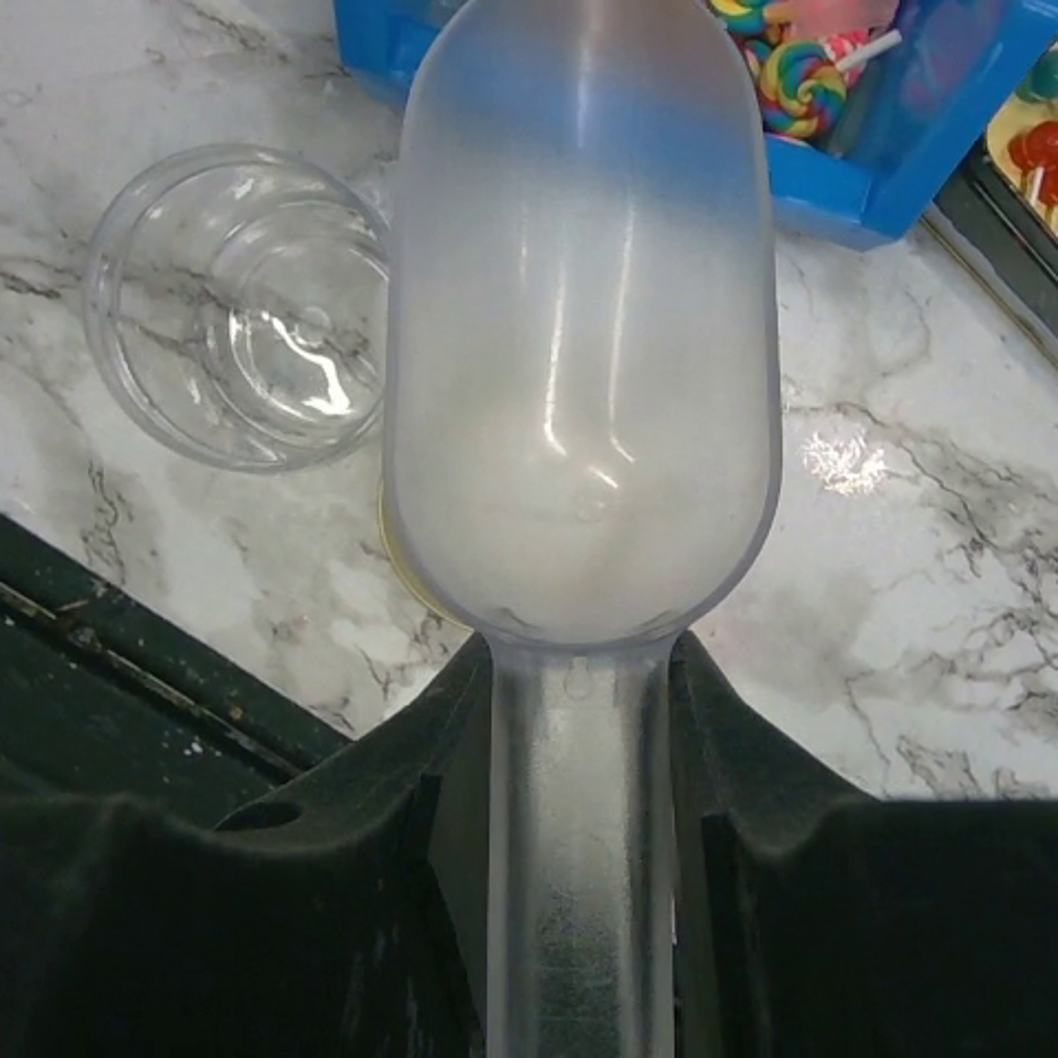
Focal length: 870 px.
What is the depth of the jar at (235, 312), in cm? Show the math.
True size ≈ 10.2 cm
Edges: (235, 144), (235, 470)
Size in pixels = 470 − 144 = 326 px
Distance = focal length × true size ÷ size in pixels = 870 × 10.2 ÷ 326 = 27.2 cm
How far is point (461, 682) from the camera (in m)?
0.116
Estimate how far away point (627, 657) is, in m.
0.122
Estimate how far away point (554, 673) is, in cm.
12.1
